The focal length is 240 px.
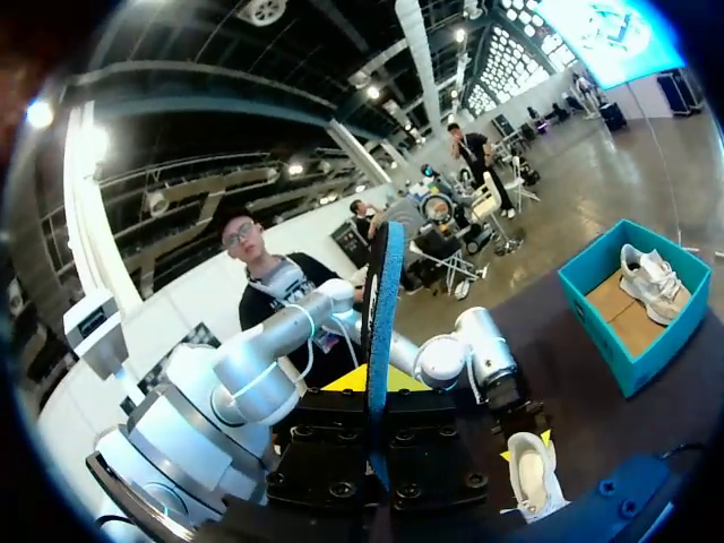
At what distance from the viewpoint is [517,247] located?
2559mm

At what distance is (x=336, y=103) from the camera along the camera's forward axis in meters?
5.260

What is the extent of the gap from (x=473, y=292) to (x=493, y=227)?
1.289 metres

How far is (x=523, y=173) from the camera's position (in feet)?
11.720

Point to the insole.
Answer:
(382, 328)

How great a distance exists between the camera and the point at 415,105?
5.888 metres

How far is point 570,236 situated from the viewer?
1.866 meters

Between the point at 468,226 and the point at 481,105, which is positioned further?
the point at 481,105

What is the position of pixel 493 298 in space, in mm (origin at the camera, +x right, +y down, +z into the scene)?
(1158, 199, 2183)

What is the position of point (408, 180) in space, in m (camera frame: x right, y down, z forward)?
(0.906, -2.856, 6.524)

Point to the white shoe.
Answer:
(532, 468)

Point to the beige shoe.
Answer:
[649,283]

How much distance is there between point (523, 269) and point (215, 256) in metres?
4.026

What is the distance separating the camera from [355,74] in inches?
168.84

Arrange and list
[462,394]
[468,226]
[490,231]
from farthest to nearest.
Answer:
[468,226] → [490,231] → [462,394]

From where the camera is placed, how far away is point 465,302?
251.1 centimetres

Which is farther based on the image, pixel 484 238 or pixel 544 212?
pixel 484 238

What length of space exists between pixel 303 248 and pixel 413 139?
4.898 meters

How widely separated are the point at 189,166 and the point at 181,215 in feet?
2.885

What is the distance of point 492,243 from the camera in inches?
125.07
